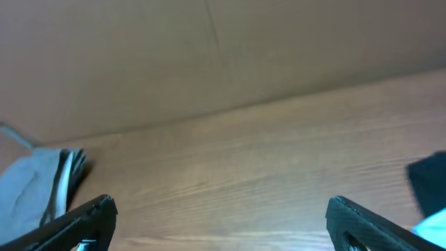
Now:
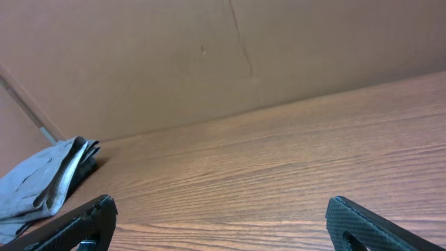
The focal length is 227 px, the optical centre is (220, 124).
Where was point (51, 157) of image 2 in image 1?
[37, 171]
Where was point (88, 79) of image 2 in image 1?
[58, 84]
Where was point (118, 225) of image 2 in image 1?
[131, 239]
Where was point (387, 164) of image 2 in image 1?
[346, 178]
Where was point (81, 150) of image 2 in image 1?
[69, 162]
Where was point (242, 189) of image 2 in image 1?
[235, 201]
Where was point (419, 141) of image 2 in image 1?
[368, 156]
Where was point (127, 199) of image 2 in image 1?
[132, 211]
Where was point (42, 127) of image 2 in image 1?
[5, 128]
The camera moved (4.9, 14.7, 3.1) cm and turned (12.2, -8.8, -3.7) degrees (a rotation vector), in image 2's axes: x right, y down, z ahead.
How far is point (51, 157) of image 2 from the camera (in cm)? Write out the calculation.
In image 1: (37, 171)
Lens distortion: small
With the camera's turn undone = (37, 171) rotated by (-12.2, 8.8, 3.7) degrees = (76, 206)
Parallax in y = 206 - 157 = 49 px
Pixels from centre = 206 - 124 = 82 px
Depth = (focal length · move down - pixels from centre · move ahead) / parallax = (227 · 14.7 - 82 · 3.1) / 49 = (3336.9 - 254.2) / 49 = 3082.7 / 49 = 62.9 cm
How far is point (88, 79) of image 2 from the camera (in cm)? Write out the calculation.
In image 1: (58, 84)
Lens distortion: small
With the camera's turn undone = (58, 84) rotated by (-12.2, 8.8, 3.7) degrees = (109, 126)
Parallax in y = 126 - 79 = 47 px
Pixels from centre = 126 - 124 = 2 px
Depth = (focal length · move down - pixels from centre · move ahead) / parallax = (227 · 14.7 - 2 · 3.1) / 47 = (3336.9 - 6.2) / 47 = 3330.7 / 47 = 70.9 cm
